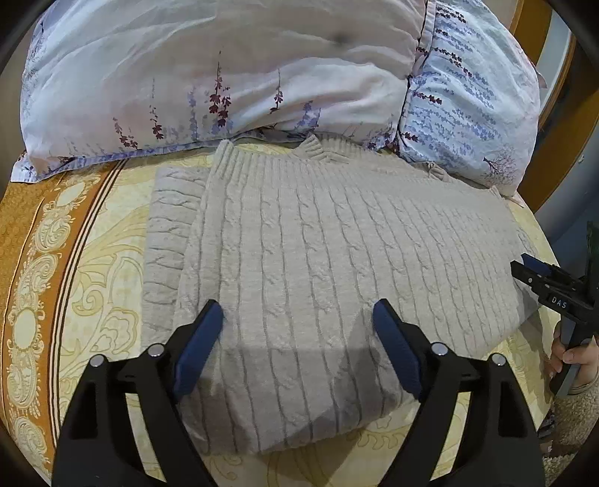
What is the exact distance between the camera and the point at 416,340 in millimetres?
77

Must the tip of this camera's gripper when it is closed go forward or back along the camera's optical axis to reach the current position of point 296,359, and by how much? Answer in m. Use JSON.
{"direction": "back", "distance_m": 0.032}

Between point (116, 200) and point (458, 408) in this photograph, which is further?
point (116, 200)

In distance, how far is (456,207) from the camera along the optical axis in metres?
0.210

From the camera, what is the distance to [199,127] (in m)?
0.182

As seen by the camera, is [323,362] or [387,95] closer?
[323,362]

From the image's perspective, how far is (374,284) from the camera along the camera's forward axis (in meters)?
0.130

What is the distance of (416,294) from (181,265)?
0.145 m

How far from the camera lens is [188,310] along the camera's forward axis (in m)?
0.101

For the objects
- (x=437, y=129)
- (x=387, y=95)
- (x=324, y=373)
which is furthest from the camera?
(x=437, y=129)

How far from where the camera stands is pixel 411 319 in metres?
0.120

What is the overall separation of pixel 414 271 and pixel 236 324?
0.116 meters

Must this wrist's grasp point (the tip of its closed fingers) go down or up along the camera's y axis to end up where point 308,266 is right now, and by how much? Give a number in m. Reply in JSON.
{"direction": "up", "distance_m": 0.023}

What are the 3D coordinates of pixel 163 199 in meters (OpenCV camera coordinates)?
(-0.095, -0.032, 0.141)

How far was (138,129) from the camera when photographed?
0.156m

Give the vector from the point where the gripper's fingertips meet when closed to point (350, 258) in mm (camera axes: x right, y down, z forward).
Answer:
(32, -27, 6)

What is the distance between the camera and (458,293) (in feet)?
0.447

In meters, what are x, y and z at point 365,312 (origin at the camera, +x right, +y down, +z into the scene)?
(0.037, 0.037, 0.118)

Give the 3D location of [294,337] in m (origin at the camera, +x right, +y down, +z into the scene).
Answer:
(-0.002, 0.045, 0.105)

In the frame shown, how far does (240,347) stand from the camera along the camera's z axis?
0.098 metres

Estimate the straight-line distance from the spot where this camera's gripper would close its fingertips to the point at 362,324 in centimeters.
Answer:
3.9

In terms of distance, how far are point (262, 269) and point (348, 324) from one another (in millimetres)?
55

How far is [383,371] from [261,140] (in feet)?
0.759

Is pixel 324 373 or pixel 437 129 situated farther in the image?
pixel 437 129

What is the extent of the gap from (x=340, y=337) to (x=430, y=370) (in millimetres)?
52

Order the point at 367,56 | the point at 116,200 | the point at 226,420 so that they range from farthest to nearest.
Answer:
the point at 367,56
the point at 116,200
the point at 226,420

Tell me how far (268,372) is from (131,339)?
0.087 meters
